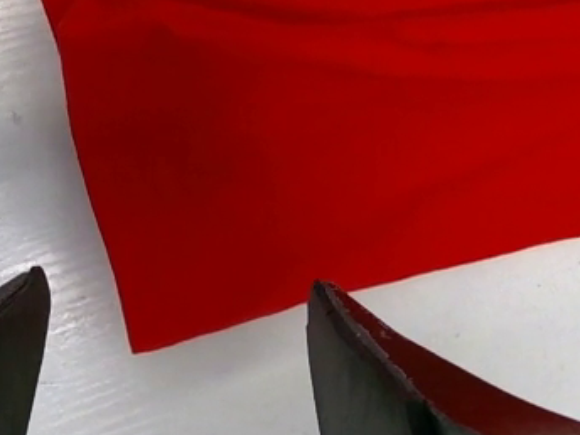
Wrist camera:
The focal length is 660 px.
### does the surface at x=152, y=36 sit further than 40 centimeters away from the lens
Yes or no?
No

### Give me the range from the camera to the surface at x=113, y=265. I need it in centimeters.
Approx. 23.2 centimeters

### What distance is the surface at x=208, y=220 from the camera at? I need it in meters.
Approx. 0.241 meters

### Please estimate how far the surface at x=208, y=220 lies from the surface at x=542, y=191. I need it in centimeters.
Approx. 14.2 centimeters

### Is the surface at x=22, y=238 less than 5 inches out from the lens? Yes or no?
No

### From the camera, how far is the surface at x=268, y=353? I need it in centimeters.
Approx. 26.8 centimeters

